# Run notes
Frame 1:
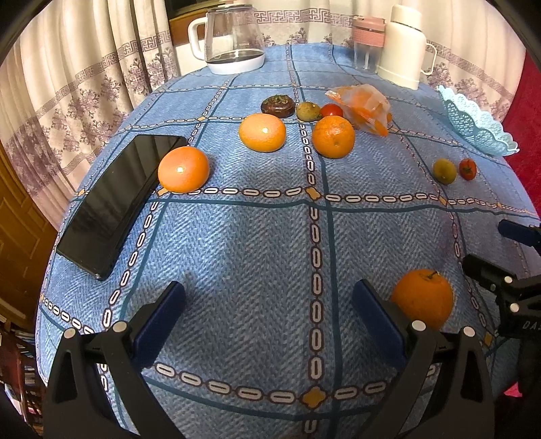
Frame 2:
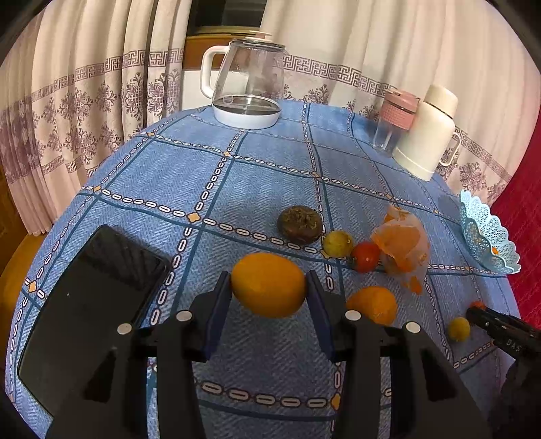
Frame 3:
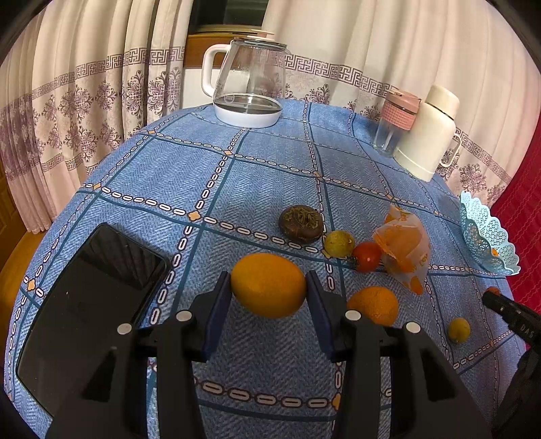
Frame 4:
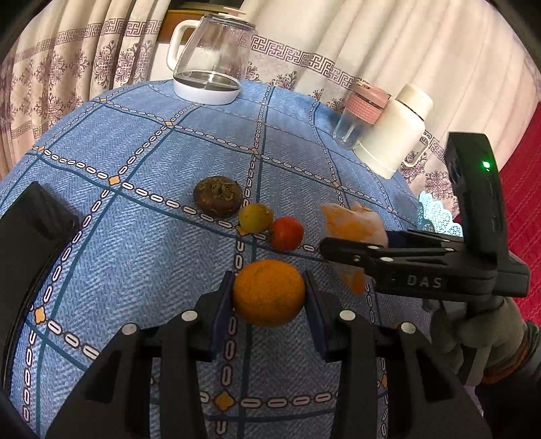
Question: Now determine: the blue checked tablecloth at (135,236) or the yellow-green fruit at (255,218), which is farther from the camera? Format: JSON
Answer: {"value": "yellow-green fruit"}

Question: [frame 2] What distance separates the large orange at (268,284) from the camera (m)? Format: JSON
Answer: {"value_m": 0.103}

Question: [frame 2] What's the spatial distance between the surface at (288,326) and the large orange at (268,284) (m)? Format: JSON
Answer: {"value_m": 0.048}

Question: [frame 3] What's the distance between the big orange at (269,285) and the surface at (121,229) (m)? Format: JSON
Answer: {"value_m": 0.140}

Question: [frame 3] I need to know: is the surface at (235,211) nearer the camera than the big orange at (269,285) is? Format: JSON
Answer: {"value": false}

